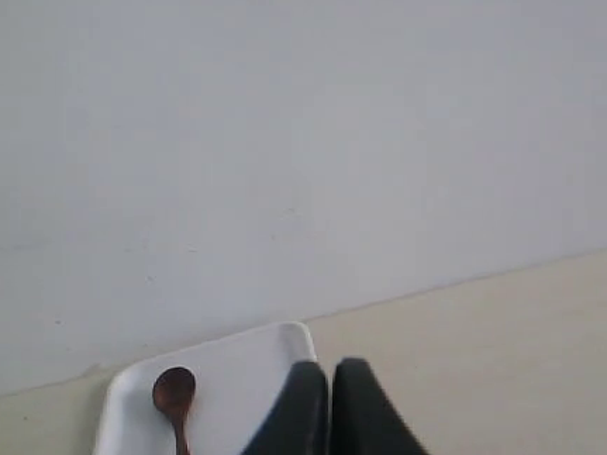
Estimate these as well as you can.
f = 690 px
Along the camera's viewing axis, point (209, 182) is 25.2 in out.
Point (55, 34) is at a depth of 22.6 in.
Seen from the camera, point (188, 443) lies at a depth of 22.9 in.
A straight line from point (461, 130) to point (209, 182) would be 9.3 in long.
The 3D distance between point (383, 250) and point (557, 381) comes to 8.3 in.
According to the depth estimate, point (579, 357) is 22.2 in from the camera.
